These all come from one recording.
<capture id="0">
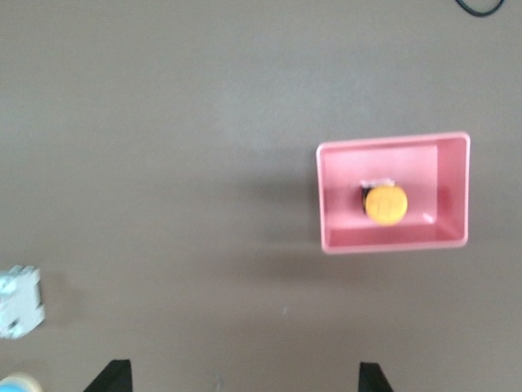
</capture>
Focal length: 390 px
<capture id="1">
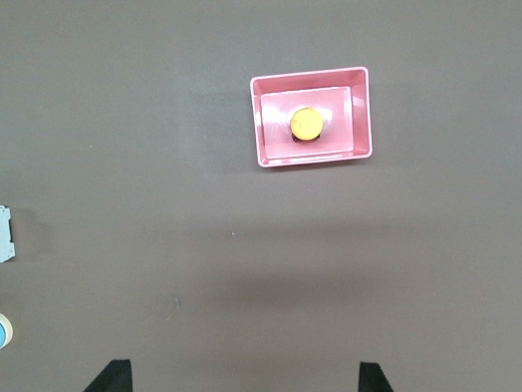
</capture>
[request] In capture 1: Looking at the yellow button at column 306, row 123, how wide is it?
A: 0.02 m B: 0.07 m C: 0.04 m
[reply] C: 0.04 m
